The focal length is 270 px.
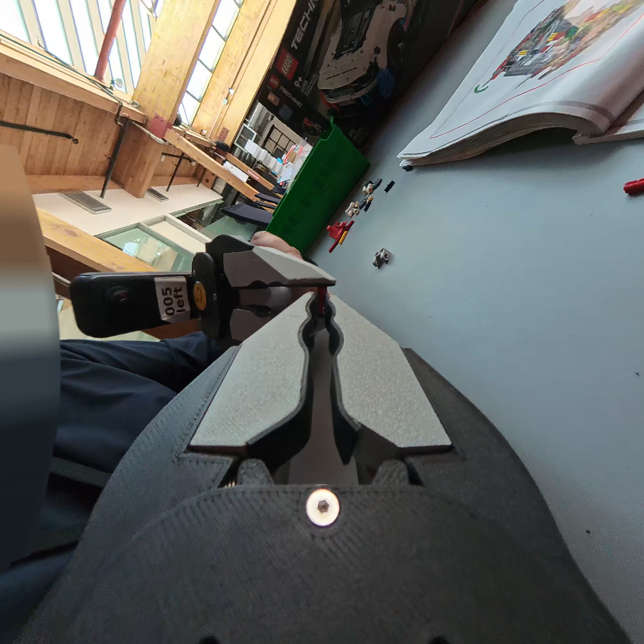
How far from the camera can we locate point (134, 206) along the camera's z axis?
440.8 cm

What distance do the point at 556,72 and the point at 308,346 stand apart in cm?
22.2

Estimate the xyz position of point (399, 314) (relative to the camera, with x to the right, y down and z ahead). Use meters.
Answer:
(0.061, -0.006, 0.212)

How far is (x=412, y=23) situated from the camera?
0.50 m

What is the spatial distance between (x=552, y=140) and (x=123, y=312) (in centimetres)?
30.6

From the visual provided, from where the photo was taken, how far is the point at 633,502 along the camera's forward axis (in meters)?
0.08

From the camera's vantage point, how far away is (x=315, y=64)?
1.881 feet

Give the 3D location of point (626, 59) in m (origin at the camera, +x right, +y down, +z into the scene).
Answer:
(0.142, -0.122, 0.126)

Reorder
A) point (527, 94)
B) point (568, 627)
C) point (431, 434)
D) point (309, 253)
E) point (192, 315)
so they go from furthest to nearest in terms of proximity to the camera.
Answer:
1. point (309, 253)
2. point (192, 315)
3. point (527, 94)
4. point (431, 434)
5. point (568, 627)

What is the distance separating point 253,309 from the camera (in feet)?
0.64

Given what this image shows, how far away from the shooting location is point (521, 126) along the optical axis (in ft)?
0.55

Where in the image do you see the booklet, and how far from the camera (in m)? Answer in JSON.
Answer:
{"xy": [522, 97], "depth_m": 0.172}

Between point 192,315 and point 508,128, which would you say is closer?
point 508,128

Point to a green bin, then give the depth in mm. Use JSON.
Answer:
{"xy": [320, 188], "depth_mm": 543}

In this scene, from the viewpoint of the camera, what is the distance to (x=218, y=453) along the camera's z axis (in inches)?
2.49

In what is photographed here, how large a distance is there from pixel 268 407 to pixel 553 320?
4.90 inches

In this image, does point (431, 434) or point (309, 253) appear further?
point (309, 253)

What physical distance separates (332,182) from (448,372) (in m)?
0.50

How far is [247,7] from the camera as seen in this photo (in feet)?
16.32
